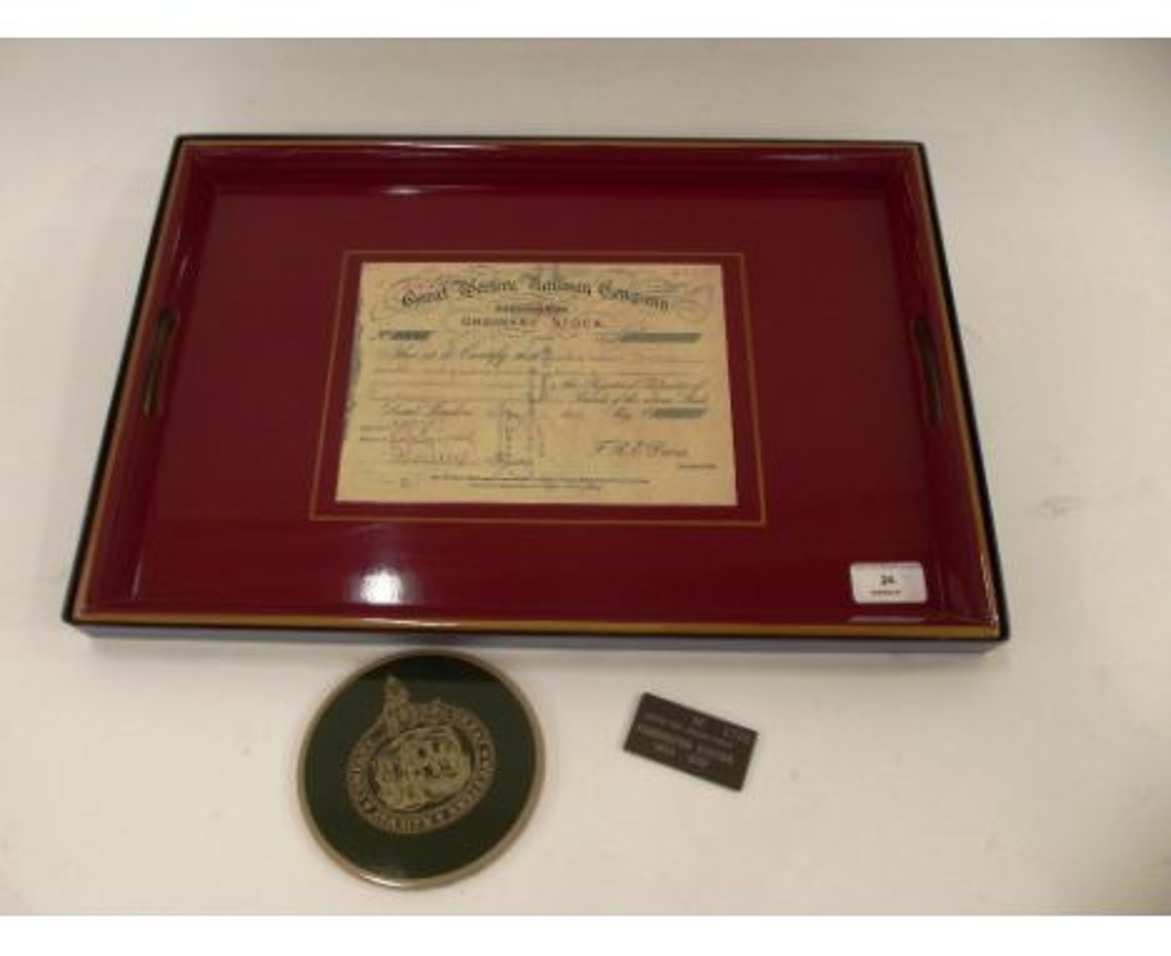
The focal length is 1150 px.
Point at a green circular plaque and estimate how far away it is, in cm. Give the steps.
Position in the image: (421, 769)
Endpoints: (319, 837), (524, 699)
Size in the image = sqrt((524 - 319)**2 + (837 - 699)**2) = 247 px
Actual size ~ 12.0 cm
Distance = focal length * actual size / size in the image = 1150 * 12.0 / 247 = 55.9 cm
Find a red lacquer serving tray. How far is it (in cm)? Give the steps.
Position in the image: (534, 564)
Endpoints: (121, 399), (969, 406)
Size in the image = sqrt((969 - 121)**2 + (406 - 399)**2) = 848 px
Actual size ~ 46.4 cm
Distance = focal length * actual size / size in the image = 1150 * 46.4 / 848 = 62.9 cm
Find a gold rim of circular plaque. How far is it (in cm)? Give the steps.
Position in the image: (479, 859)
Endpoints: (314, 837), (536, 719)
Size in the image = sqrt((536 - 314)**2 + (837 - 719)**2) = 251 px
Actual size ~ 12.3 cm
Distance = focal length * actual size / size in the image = 1150 * 12.3 / 251 = 56.4 cm
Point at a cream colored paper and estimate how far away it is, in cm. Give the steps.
Position in the image: (539, 384)
Endpoints: (354, 384), (724, 389)
Size in the image = sqrt((724 - 354)**2 + (389 - 384)**2) = 370 px
Actual size ~ 20.5 cm
Distance = focal length * actual size / size in the image = 1150 * 20.5 / 370 = 63.7 cm
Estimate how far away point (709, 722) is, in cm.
57.4
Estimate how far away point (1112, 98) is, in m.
0.78
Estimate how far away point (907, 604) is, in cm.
57.9
